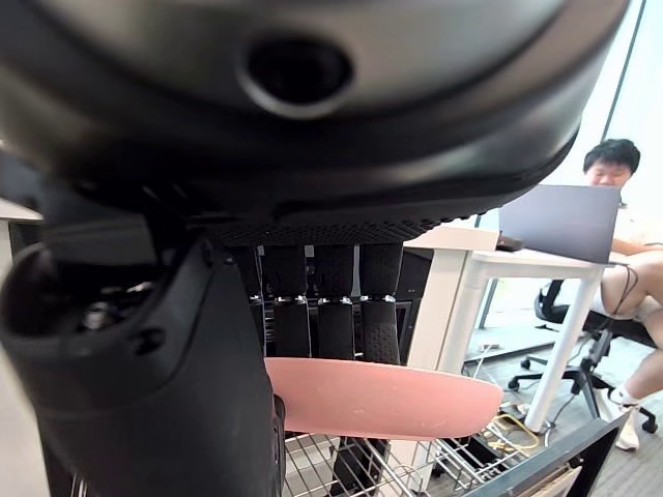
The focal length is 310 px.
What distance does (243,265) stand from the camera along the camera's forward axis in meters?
0.110

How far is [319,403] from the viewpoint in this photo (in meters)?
0.099

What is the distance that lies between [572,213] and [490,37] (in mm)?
1290

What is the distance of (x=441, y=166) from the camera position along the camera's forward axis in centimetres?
6.1

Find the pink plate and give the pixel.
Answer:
(384, 396)

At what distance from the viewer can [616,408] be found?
1.209 m

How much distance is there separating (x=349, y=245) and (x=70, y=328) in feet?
0.300

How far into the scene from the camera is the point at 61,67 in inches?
1.63

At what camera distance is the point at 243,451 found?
64mm

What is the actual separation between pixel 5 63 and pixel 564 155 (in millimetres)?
99

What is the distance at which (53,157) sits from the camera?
4.9 cm

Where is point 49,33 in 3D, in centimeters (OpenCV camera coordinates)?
(-3.6, -2.9, 3.9)

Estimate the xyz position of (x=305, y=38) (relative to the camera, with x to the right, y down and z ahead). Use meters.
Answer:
(-0.003, -0.030, 0.043)

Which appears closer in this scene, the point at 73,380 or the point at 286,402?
the point at 73,380

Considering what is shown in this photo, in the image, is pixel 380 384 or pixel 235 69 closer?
pixel 235 69

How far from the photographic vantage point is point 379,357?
5.02 inches

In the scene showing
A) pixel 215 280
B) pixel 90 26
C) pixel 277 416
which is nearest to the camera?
pixel 90 26

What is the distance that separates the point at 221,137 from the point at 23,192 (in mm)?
110
